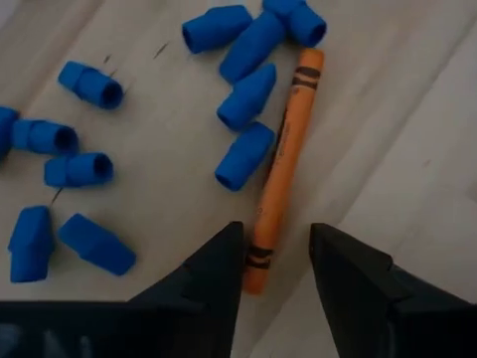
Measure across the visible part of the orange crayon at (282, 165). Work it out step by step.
Real span ≈ 7.2 cm
Opposite edges: (250, 292), (313, 49)
Span in the image = √((313 − 250)² + (292 − 49)²) = 251 px
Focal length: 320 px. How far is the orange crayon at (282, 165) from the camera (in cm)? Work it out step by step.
Distance from the camera = focal length × real span / span in the image = 320 × 7.2 / 251 = 9.2 cm
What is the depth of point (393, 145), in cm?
9.7
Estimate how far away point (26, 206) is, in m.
0.09
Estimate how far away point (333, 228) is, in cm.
9.7
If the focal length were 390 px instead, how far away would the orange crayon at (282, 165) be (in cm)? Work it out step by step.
Distance from the camera = focal length × real span / span in the image = 390 × 7.2 / 251 = 11.2 cm
